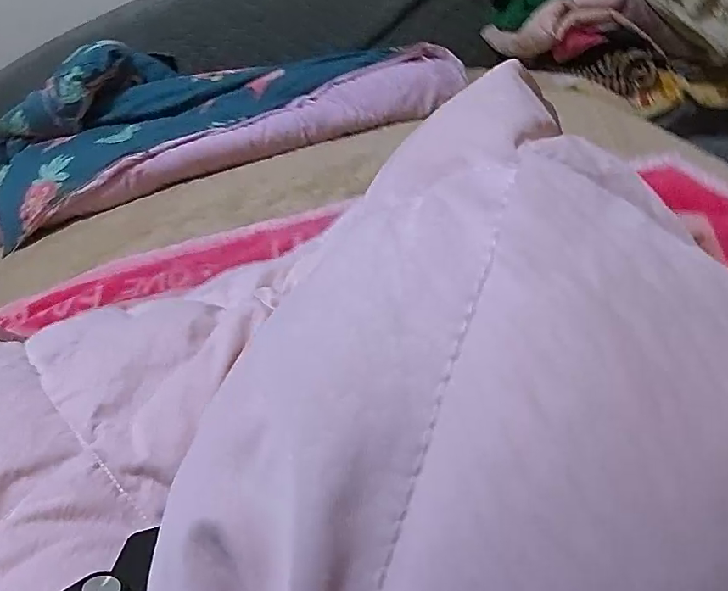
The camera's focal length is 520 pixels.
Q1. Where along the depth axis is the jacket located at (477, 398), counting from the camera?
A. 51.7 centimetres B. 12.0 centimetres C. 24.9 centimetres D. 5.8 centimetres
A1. D

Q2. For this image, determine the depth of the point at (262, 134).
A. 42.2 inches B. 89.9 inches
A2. A

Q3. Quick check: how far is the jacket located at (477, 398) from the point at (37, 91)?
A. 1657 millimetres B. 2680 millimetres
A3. A

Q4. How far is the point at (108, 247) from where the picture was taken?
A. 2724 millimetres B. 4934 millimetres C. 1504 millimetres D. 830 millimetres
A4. D

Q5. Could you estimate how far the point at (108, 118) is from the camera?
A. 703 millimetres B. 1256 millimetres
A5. B

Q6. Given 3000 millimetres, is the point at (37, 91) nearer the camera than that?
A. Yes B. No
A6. A

